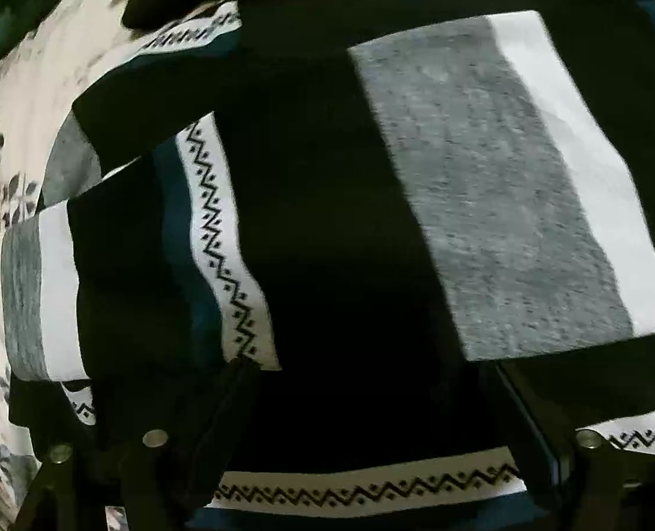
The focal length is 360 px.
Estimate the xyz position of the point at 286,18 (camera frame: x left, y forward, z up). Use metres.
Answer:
(0.028, 0.171, 0.141)

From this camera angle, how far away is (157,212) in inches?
6.70

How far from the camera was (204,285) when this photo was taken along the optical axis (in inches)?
6.21

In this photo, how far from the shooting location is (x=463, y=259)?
0.131 metres

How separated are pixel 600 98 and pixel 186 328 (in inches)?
8.80

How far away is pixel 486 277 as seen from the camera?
0.128 m

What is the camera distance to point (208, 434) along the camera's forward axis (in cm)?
7.9

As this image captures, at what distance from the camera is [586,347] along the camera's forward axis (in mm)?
111

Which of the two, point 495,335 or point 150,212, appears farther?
point 150,212

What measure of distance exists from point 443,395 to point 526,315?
45mm

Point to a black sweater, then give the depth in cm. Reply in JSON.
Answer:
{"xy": [326, 197], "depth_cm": 14.8}

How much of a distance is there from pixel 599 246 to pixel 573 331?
37mm

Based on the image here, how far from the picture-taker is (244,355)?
15.0 cm

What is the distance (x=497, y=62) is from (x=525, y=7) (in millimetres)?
49

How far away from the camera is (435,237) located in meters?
0.135

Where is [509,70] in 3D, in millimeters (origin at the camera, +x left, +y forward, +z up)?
(-80, 132, 91)

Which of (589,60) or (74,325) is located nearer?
(589,60)
